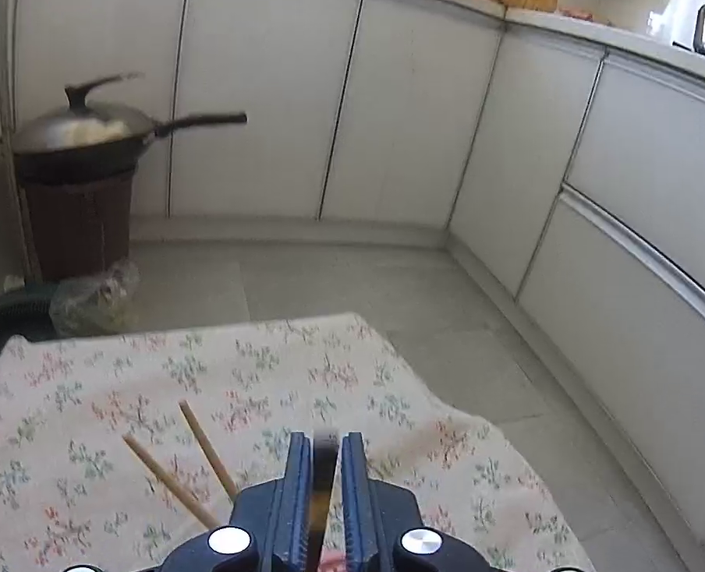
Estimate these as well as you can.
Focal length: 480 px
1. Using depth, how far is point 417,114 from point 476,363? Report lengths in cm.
65.6 cm.
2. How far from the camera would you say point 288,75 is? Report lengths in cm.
105.9 cm.
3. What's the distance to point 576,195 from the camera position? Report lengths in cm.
94.5 cm.
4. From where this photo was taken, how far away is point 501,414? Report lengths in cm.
92.2 cm.
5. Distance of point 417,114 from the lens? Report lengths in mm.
1211 mm.
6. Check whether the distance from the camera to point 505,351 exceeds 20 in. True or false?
True.
